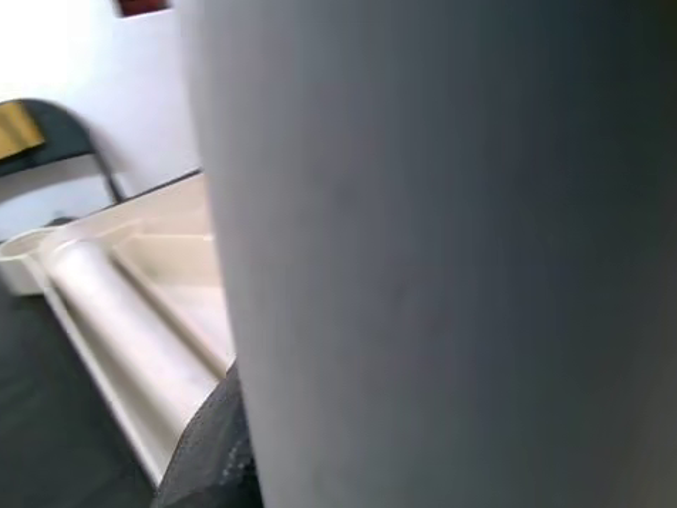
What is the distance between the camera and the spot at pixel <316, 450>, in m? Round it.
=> About 0.06 m.
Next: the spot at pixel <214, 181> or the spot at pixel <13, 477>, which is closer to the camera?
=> The spot at pixel <214, 181>.
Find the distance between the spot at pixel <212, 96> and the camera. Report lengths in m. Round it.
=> About 0.05 m.
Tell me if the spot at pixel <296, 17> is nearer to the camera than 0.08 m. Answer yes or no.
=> Yes.
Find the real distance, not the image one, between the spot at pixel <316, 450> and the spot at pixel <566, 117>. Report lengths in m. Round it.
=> About 0.04 m.
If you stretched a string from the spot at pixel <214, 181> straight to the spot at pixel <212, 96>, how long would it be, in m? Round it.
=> About 0.01 m.
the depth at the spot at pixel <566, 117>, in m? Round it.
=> About 0.04 m.
